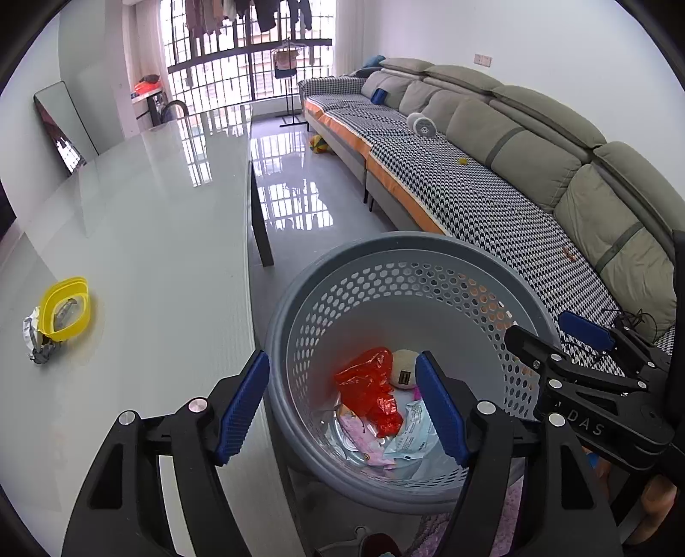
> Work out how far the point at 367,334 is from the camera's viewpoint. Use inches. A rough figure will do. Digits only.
13
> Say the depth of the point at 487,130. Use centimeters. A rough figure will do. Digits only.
98
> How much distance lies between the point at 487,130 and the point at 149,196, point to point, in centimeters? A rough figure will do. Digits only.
137
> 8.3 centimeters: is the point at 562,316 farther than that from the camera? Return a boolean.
True
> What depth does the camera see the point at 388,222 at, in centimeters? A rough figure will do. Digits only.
140
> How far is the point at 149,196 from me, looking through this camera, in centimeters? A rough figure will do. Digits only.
29
